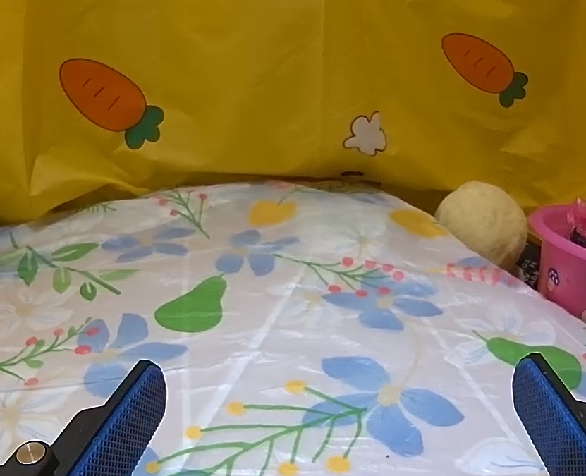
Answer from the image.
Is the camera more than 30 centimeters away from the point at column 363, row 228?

yes

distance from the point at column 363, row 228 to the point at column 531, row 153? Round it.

39 centimeters

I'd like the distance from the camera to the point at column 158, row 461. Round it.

21 centimeters

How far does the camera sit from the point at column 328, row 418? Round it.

25 centimeters

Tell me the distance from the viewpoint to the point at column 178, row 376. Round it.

28 centimeters

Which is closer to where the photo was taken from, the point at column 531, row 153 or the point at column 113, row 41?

the point at column 113, row 41

